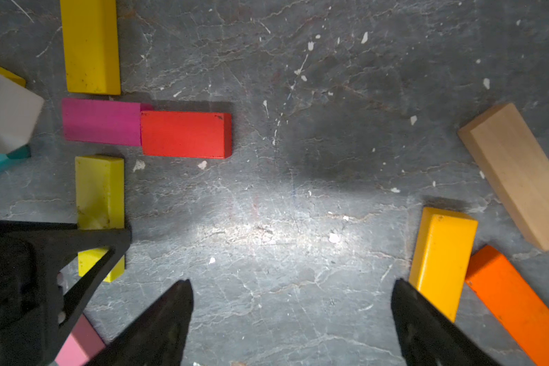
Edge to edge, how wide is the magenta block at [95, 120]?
2.8 centimetres

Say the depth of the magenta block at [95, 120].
16.4 centimetres

